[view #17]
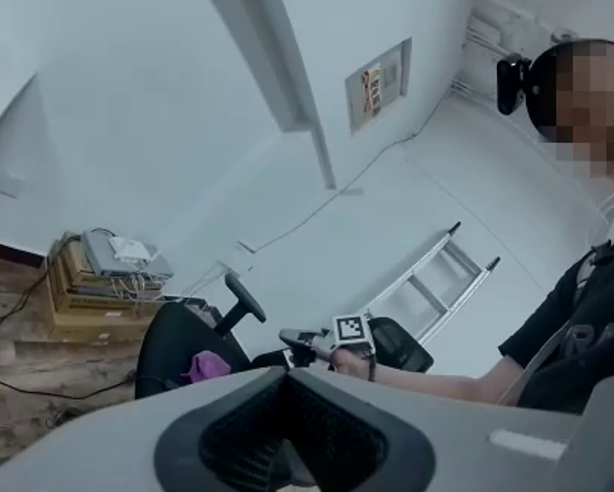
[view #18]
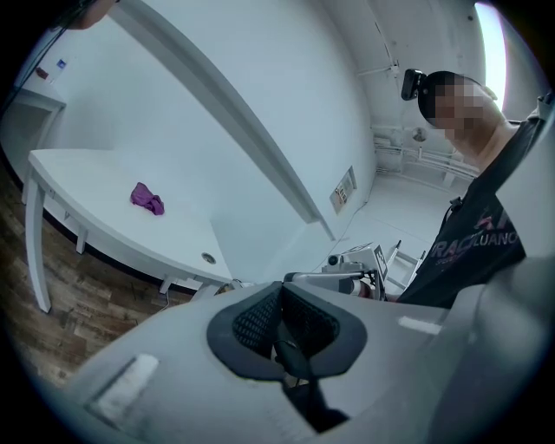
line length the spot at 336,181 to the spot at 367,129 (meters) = 1.01
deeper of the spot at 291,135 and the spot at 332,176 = spot at 332,176
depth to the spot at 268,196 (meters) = 1.10
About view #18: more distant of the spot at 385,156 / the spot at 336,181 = spot at 385,156
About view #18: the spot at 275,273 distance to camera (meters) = 1.53
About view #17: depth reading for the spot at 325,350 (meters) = 0.43
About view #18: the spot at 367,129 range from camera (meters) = 1.40
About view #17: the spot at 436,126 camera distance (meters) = 1.79
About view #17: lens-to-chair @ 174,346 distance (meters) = 0.51
